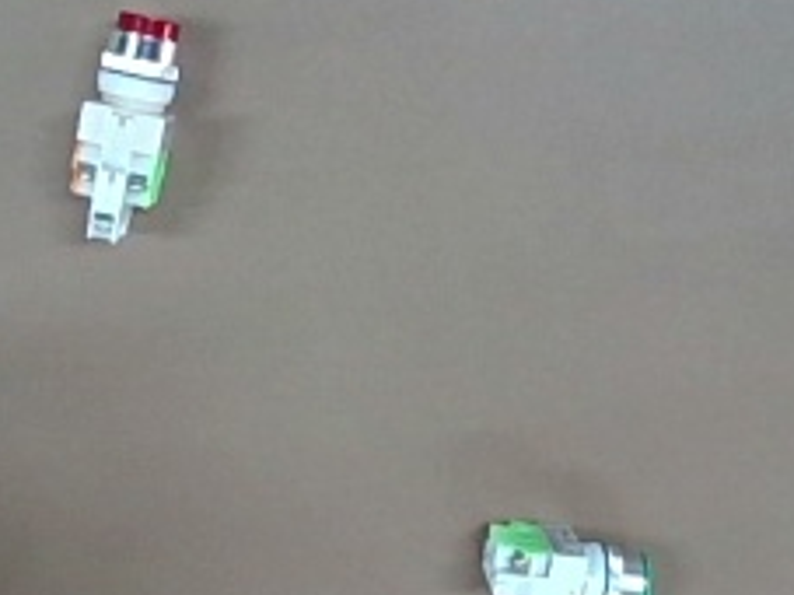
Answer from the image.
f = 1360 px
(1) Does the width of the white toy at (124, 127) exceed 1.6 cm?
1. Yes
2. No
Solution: 1
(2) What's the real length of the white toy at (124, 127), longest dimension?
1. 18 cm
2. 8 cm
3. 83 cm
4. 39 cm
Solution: 2
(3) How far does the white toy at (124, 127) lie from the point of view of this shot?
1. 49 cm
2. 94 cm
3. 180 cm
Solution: 1
